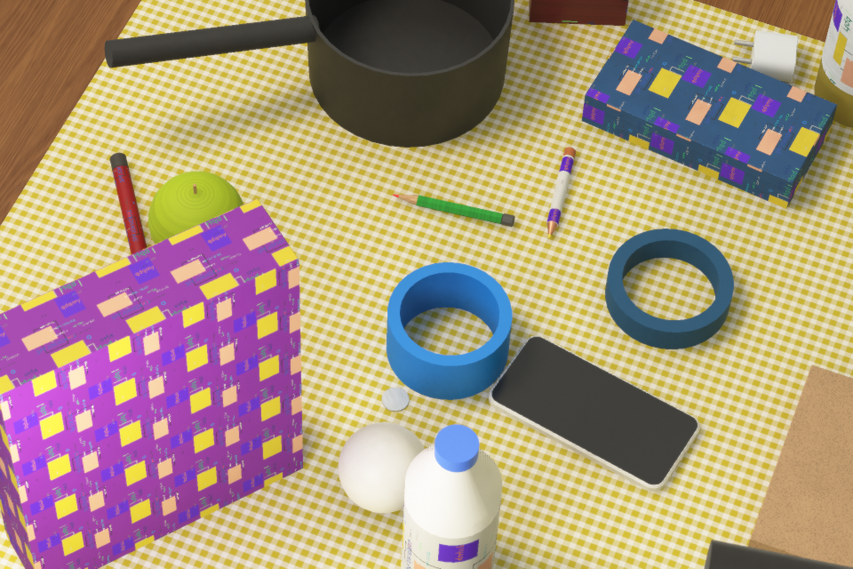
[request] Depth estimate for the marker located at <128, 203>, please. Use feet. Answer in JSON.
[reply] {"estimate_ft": 6.5}
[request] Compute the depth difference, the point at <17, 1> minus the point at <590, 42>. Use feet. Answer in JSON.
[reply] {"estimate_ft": 4.1}
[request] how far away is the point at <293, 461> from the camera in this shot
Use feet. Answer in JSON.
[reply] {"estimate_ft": 6.0}
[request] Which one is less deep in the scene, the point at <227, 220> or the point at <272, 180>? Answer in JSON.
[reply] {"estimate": "point at <227, 220>"}
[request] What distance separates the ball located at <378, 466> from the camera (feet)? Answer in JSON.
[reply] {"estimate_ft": 5.9}
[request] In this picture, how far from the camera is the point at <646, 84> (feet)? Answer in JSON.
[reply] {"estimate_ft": 6.7}
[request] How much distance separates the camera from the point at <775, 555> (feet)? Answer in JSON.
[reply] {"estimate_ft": 4.0}
